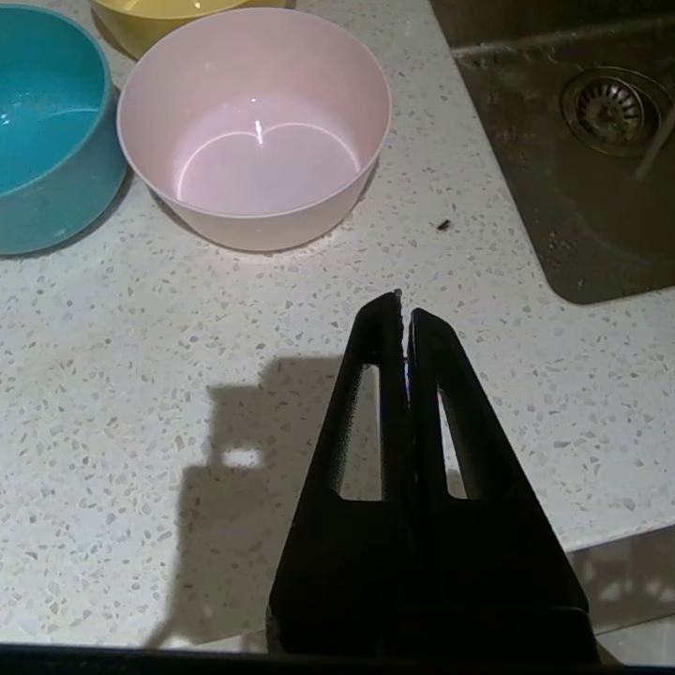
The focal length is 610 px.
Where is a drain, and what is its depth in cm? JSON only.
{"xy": [614, 101], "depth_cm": 59.1}
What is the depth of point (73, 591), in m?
0.225
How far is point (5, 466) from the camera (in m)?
0.243
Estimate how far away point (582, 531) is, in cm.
23.6
